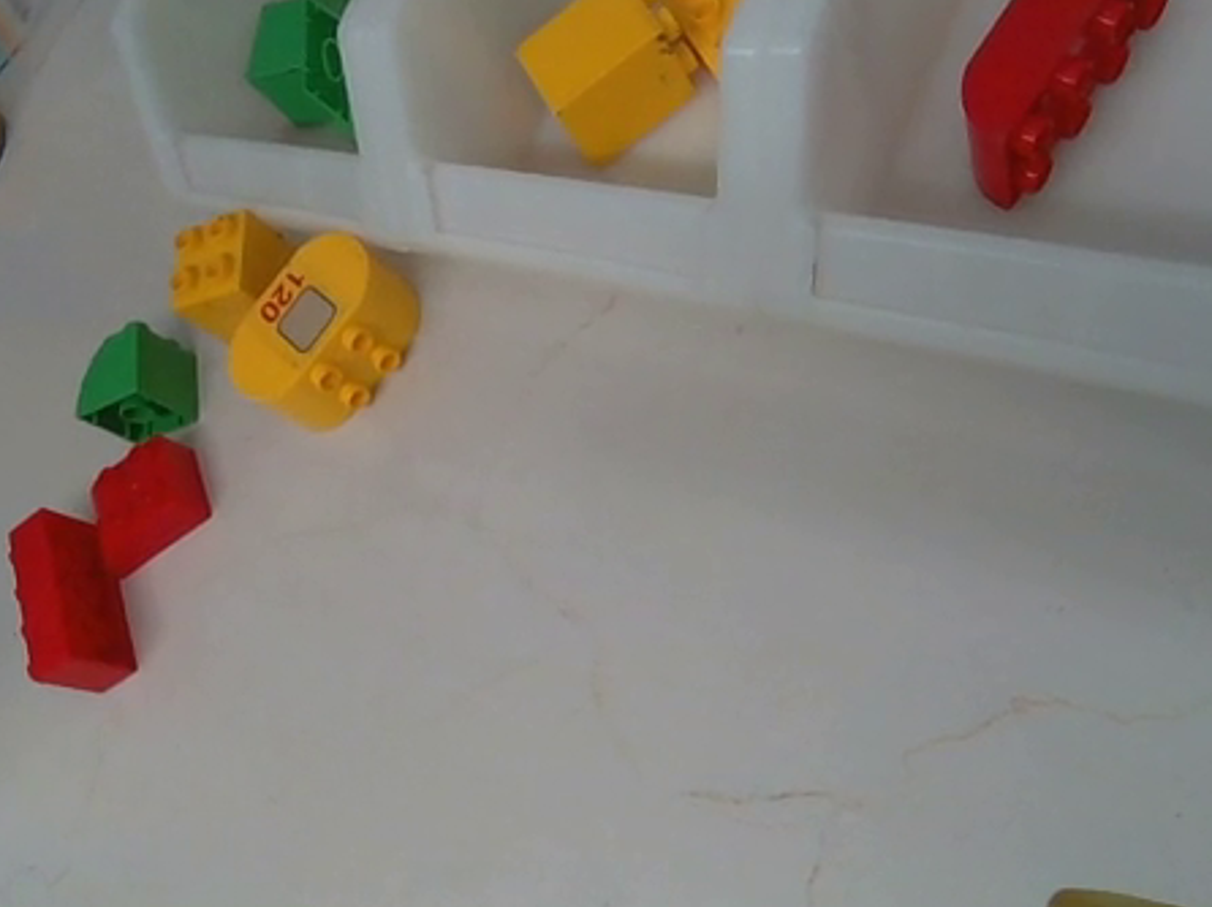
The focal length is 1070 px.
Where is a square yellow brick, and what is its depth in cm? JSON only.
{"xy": [612, 66], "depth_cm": 30.7}
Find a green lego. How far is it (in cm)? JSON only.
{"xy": [142, 381], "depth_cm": 38.2}
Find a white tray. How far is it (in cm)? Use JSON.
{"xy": [860, 33], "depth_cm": 24.4}
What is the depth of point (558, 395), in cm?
33.0
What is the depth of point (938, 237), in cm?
23.7
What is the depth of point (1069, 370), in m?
0.233
